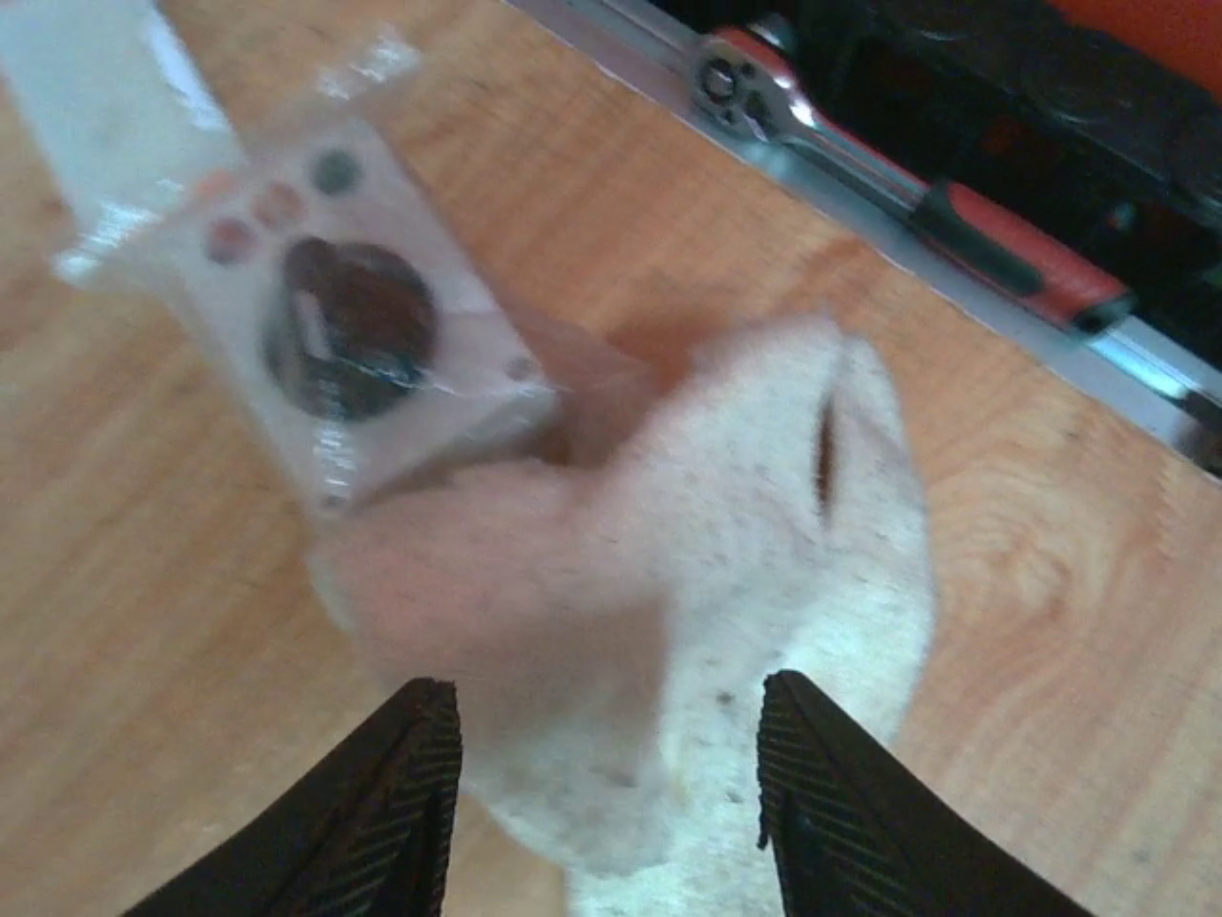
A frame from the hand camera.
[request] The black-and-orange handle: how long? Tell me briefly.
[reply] My estimate is 64 mm.
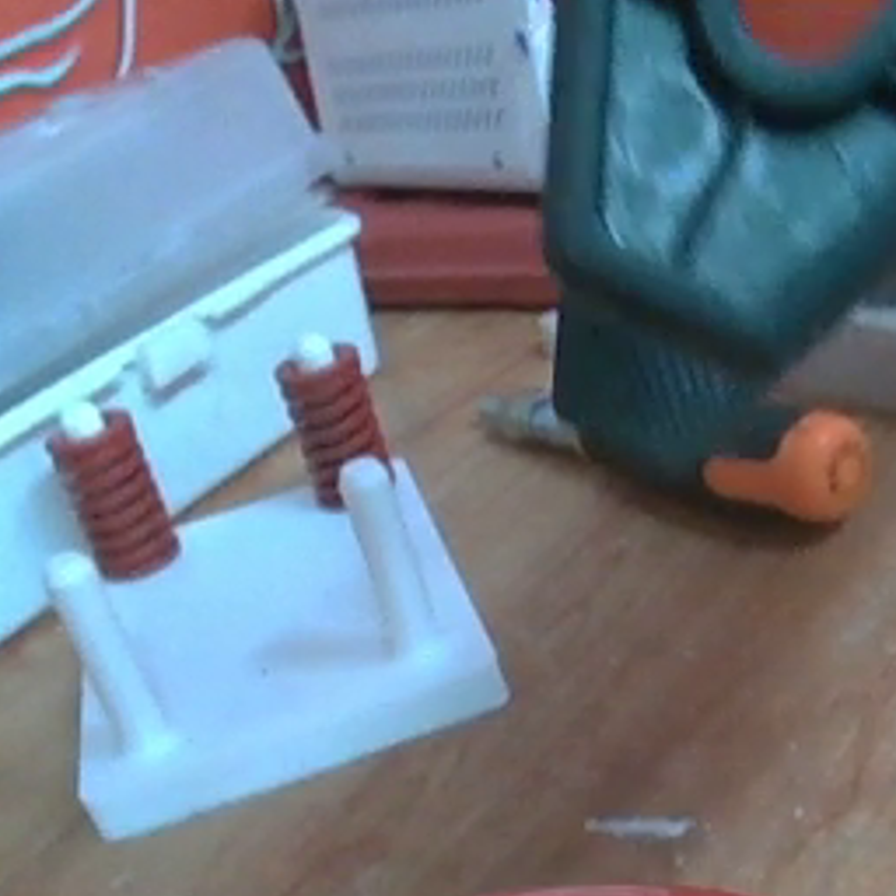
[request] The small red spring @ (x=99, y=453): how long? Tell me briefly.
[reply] My estimate is 54 mm.
